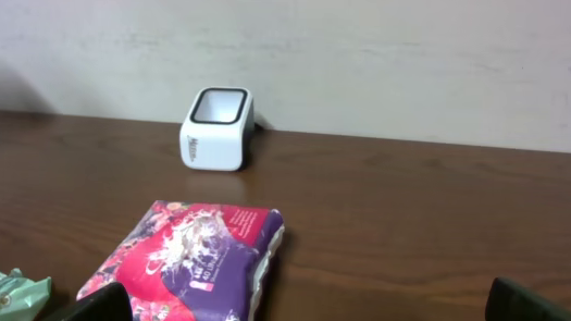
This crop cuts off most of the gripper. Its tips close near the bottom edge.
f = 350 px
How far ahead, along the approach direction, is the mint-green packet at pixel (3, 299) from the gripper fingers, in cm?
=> 12.6
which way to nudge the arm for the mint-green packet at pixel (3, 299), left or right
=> left
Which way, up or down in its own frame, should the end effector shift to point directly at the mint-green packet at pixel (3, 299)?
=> down
